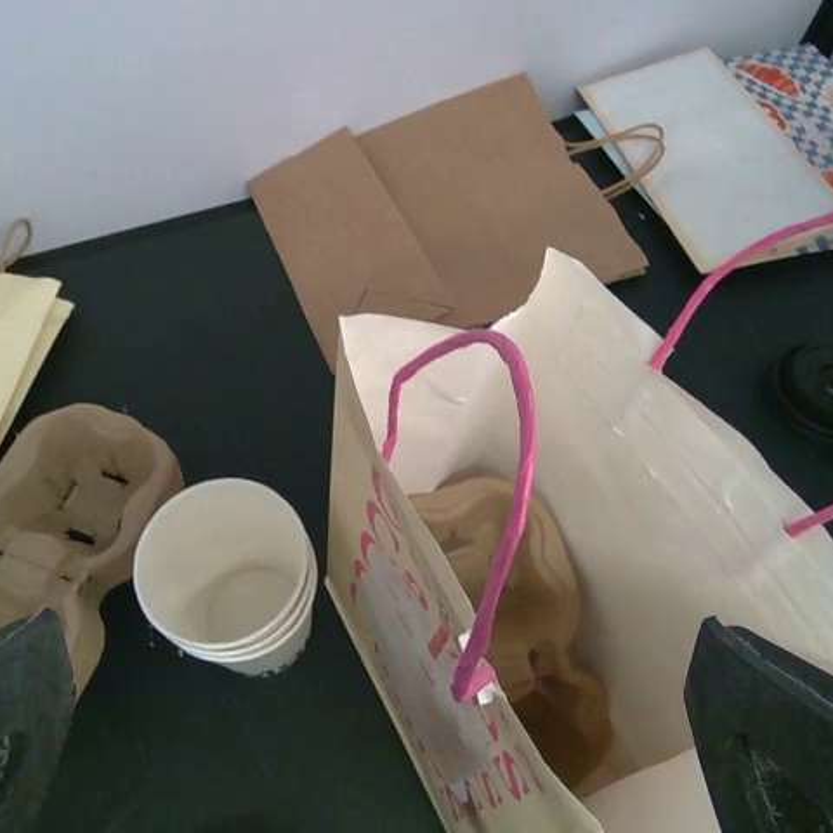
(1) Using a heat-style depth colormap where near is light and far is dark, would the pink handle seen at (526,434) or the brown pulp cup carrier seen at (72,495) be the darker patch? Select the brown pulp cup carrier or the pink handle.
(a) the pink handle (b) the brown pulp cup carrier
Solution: (b) the brown pulp cup carrier
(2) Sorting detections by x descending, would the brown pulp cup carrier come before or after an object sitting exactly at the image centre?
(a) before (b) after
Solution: (b) after
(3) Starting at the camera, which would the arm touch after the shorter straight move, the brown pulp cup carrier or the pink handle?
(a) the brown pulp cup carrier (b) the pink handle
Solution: (b) the pink handle
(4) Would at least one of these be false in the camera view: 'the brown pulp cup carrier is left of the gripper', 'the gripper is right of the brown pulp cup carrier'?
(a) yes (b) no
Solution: (b) no
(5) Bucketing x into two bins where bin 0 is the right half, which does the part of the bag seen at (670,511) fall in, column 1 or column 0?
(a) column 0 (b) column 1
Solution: (a) column 0
